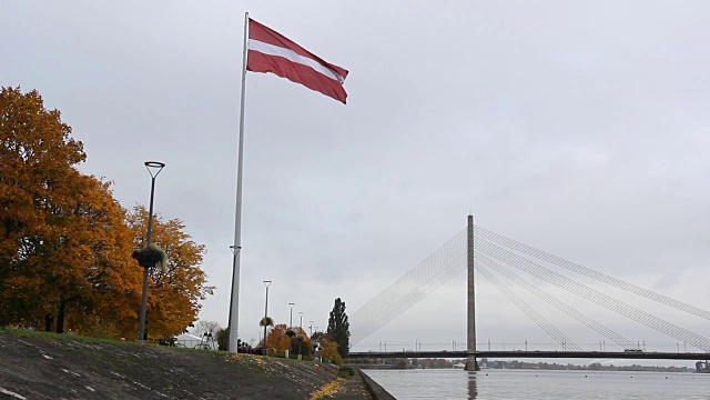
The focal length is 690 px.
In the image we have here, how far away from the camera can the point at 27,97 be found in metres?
30.0

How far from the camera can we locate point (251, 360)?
28016 mm

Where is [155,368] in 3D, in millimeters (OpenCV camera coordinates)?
(-4566, 3854, 15898)

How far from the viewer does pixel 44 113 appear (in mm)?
30344

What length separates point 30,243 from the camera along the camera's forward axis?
2855cm

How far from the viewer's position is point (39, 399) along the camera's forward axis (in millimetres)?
9359

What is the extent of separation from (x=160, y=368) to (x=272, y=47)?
12.7 m

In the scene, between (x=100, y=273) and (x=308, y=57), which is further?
(x=100, y=273)

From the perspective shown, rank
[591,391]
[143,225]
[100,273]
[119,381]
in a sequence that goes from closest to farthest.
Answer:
[119,381]
[100,273]
[143,225]
[591,391]

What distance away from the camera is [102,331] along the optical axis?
49094 mm

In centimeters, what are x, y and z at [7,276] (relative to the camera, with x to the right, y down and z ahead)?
(-1386, 303, 2762)

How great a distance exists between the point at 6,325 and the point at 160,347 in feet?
44.6

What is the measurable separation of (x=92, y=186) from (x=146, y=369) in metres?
17.9

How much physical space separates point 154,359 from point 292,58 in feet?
39.7

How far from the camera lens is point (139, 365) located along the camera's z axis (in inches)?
598

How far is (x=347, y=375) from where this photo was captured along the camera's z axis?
223ft

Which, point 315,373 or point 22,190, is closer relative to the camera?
point 22,190

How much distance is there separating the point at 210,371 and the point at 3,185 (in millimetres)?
13097

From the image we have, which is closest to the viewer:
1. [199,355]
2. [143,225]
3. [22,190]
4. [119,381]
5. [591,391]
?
[119,381]

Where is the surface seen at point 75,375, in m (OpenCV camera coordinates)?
(-4.70, 2.95, 11.69)

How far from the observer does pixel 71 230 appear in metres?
29.1

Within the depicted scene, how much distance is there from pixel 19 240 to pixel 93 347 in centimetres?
1534

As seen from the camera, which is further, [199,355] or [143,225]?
[143,225]
